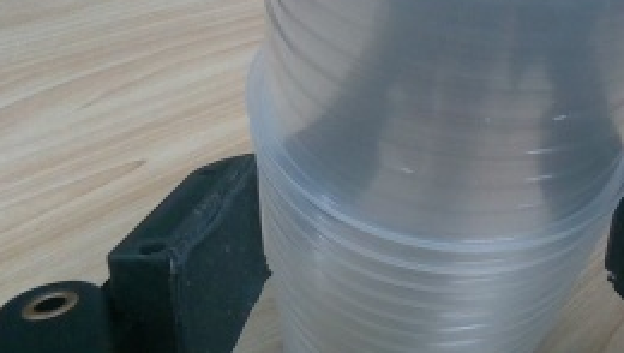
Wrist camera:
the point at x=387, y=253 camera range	7.2 centimeters
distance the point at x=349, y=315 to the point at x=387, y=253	1.8 centimeters
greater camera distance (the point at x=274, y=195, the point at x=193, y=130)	The point at x=193, y=130
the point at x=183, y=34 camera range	28.6 centimeters
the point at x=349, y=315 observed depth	8.5 centimeters
